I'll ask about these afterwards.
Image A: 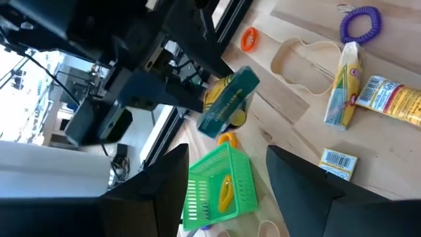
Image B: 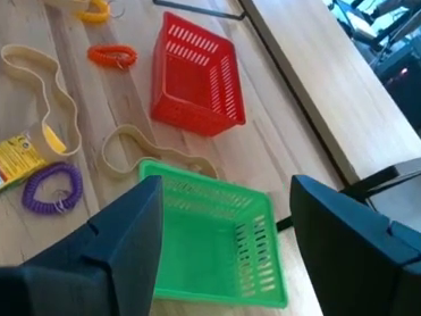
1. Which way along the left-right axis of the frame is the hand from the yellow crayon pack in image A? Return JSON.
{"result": "left"}
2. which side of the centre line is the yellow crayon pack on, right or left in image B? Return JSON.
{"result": "left"}
